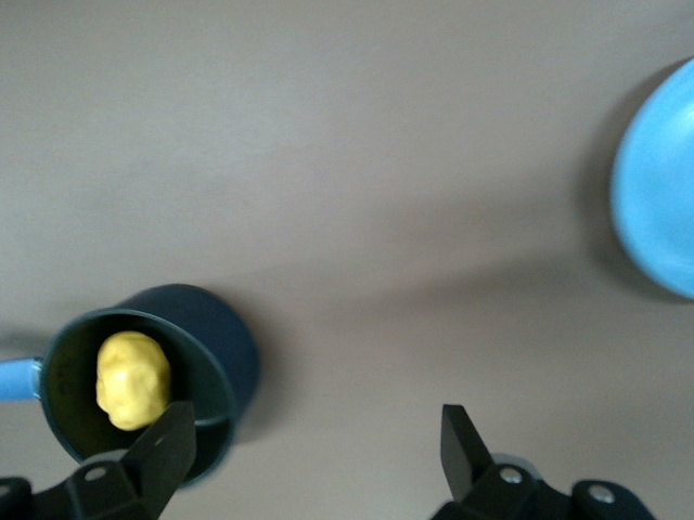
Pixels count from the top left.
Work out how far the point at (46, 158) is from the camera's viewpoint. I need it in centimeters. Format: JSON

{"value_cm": 38.8}

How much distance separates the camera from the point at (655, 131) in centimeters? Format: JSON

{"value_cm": 31.9}

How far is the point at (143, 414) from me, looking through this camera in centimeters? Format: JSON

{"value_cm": 36.5}

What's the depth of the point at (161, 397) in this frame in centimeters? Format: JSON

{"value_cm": 37.6}

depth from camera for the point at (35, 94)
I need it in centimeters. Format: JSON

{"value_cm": 37.5}

